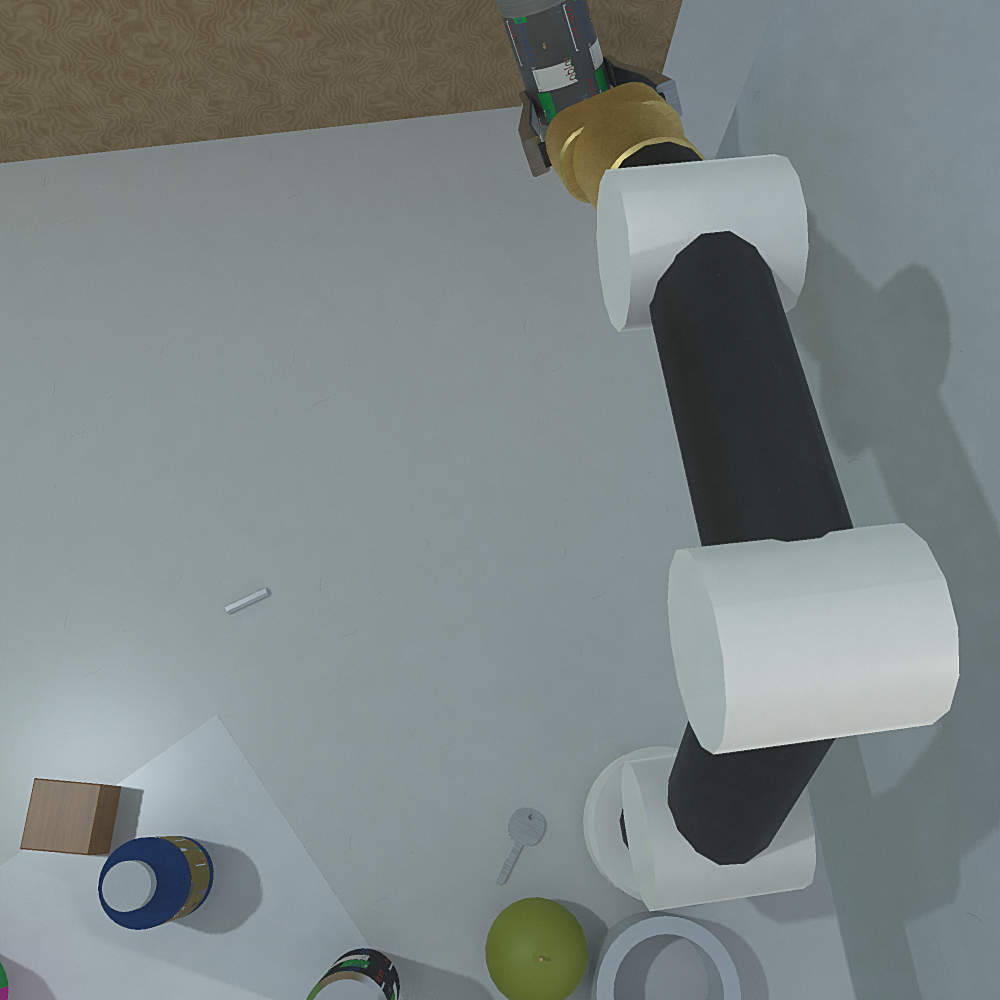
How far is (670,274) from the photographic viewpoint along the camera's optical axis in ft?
1.749

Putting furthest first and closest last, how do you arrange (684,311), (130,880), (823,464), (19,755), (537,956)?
(19,755) > (537,956) > (130,880) > (684,311) > (823,464)

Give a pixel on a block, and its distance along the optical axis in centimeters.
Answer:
(70,817), 75.0 centimeters

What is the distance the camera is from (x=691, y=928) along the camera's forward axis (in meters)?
0.747

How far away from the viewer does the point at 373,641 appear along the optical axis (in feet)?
2.763

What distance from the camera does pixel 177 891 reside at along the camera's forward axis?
70.1 centimetres

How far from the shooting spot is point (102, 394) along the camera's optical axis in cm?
89.1

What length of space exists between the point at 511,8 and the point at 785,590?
0.530 meters

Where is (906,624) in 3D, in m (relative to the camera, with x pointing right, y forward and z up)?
(0.153, 0.405, -0.047)

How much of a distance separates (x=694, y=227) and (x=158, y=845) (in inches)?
20.28

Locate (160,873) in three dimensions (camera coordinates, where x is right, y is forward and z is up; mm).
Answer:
(-218, 692, -240)

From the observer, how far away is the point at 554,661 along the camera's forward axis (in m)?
0.844

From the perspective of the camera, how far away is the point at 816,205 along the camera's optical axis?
36.09 inches

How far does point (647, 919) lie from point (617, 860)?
4.4 cm

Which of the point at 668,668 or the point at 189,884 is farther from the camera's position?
the point at 668,668

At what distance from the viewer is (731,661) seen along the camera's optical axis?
1.310ft

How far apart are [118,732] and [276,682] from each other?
0.122 m

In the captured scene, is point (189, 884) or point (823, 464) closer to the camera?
point (823, 464)
